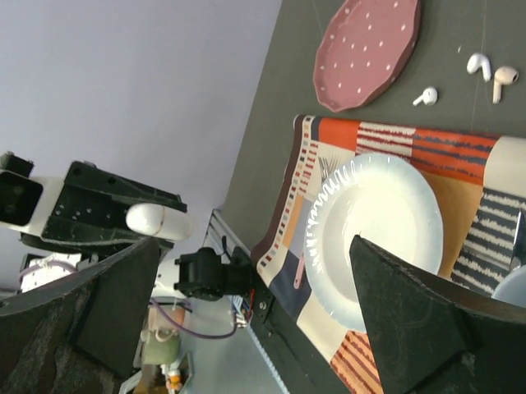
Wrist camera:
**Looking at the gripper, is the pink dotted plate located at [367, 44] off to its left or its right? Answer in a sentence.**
Measured against the claw, the pink dotted plate located at [367, 44] lies right.

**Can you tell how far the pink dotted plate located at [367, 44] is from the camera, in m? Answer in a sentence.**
Along the camera's viewing axis, the pink dotted plate located at [367, 44] is 0.466 m out.

